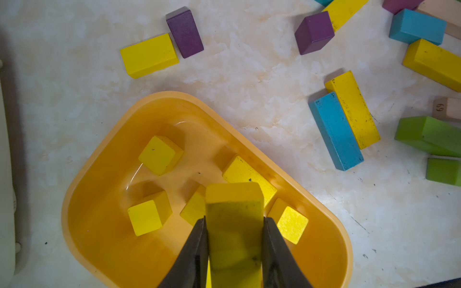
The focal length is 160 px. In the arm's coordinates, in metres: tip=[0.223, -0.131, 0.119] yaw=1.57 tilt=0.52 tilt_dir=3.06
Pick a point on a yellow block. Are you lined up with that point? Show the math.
Yellow block: pixel (234, 199)
Where the gripper would land: (232, 229)
Offset right in the picture ≈ 0.001 m
Offset up in the picture ≈ 0.021 m
Picture right, in the arm's axes = (cos(yaw), sin(yaw)) = (cos(1.57), sin(1.57)) = (0.001, 1.000)
Picture up, in the arm's axes = (-sin(yaw), cos(yaw)) = (-1.000, 0.001)
Move = offset right × picture right + offset up × picture up = 0.001 × (0.001, 1.000) + 0.021 × (-1.000, 0.001) = (-0.021, 0.001) m
Target = tip + move = (0.223, -0.131) + (-0.021, 0.001) = (0.202, -0.130) m
Length of the move = √((-0.021)² + 0.001²) = 0.021 m
Lined up (within 0.02 m)? 0.021 ≥ 0.02, so no
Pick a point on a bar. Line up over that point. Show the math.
Bar: pixel (353, 110)
Where the gripper would land: (232, 229)
Offset right in the picture ≈ 0.156 m
Offset up in the picture ≈ 0.086 m
Picture right, in the arm's axes = (cos(yaw), sin(yaw)) = (cos(1.57), sin(1.57)) = (0.001, 1.000)
Picture up, in the arm's axes = (-sin(yaw), cos(yaw)) = (-1.000, 0.001)
Move = offset right × picture right + offset up × picture up = 0.156 × (0.001, 1.000) + 0.086 × (-1.000, 0.001) = (-0.086, 0.156) m
Target = tip + move = (0.223, -0.131) + (-0.086, 0.156) = (0.137, 0.025) m
Length of the move = √((-0.086)² + 0.156²) = 0.178 m
Already lined up (within 0.02 m)? 0.178 ≥ 0.02, so no
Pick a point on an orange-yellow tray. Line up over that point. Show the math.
Orange-yellow tray: pixel (174, 96)
Where the gripper would land: (232, 229)
Offset right in the picture ≈ -0.048 m
Offset up in the picture ≈ 0.086 m
Picture right, in the arm's axes = (cos(yaw), sin(yaw)) = (cos(1.57), sin(1.57)) = (0.001, 1.000)
Picture up, in the arm's axes = (-sin(yaw), cos(yaw)) = (-1.000, 0.001)
Move = offset right × picture right + offset up × picture up = -0.048 × (0.001, 1.000) + 0.086 × (-1.000, 0.001) = (-0.086, -0.048) m
Target = tip + move = (0.223, -0.131) + (-0.086, -0.048) = (0.137, -0.179) m
Length of the move = √((-0.086)² + (-0.048)²) = 0.098 m
Already lined up (within 0.02 m)? 0.098 ≥ 0.02, so no
